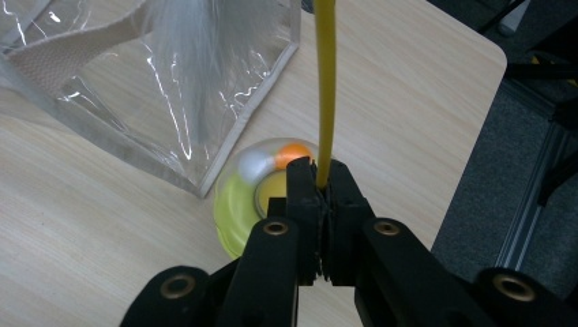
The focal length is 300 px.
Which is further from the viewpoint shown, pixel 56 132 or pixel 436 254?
pixel 436 254

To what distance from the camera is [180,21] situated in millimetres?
321

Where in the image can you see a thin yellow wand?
(326, 87)

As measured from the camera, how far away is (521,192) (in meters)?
1.047

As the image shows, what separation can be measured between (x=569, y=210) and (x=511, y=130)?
1.141 feet

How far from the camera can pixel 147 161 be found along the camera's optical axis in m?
0.213

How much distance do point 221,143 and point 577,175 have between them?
1.387 m

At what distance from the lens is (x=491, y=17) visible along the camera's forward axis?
3.809ft

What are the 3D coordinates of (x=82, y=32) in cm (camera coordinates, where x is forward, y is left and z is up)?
(14.3, 10.0, 6.4)

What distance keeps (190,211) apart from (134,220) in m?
0.051

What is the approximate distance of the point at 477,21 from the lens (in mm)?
1148

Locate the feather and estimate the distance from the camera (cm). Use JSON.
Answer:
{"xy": [180, 55], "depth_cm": 31.1}

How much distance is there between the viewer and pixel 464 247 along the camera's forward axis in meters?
0.974

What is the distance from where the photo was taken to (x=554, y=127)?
1119 mm

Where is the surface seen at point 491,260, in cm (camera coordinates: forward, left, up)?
(97.9, -67.6, -32.6)

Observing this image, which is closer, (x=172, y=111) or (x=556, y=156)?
(x=172, y=111)

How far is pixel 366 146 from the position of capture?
32.1 centimetres

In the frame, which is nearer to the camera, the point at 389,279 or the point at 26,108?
the point at 389,279

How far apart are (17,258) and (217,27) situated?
288 millimetres
